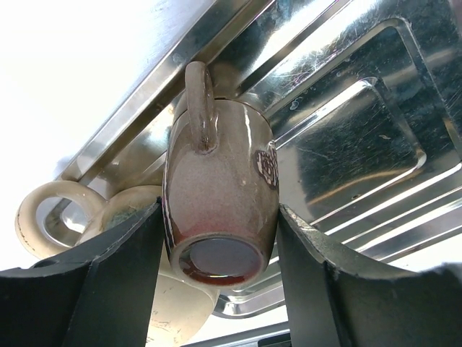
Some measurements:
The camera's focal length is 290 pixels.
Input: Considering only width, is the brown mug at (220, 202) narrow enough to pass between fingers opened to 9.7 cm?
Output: yep
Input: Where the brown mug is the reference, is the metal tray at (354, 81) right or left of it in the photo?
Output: right
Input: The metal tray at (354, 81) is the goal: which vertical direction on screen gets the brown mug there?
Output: up
